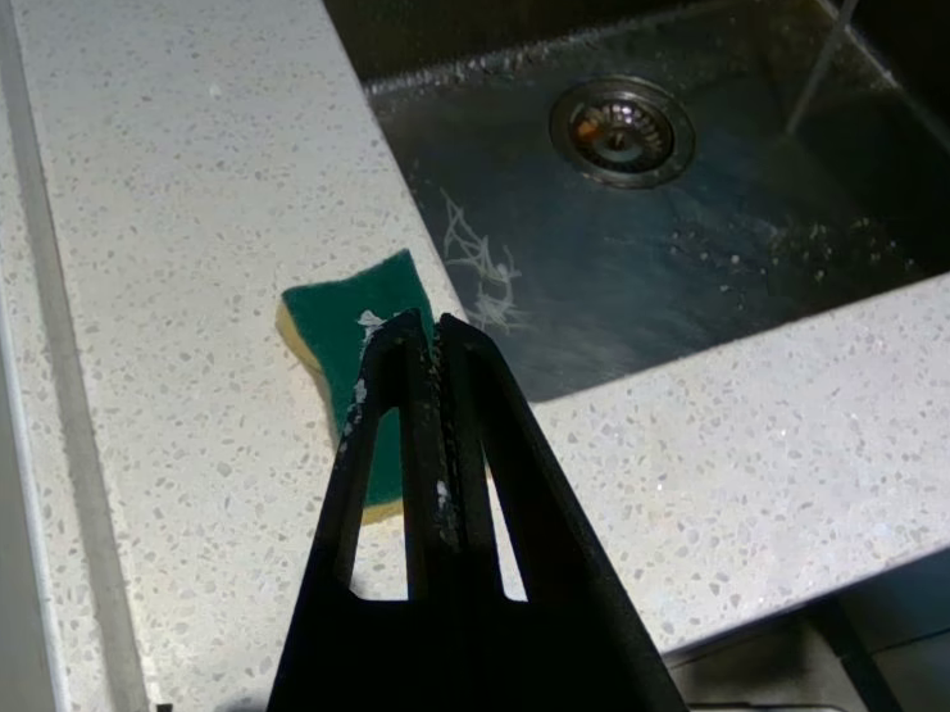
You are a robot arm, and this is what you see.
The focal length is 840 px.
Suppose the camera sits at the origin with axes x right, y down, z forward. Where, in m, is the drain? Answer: (0.206, -0.192, 0.655)
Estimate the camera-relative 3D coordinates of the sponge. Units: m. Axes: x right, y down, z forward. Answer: (-0.010, -0.024, 0.310)
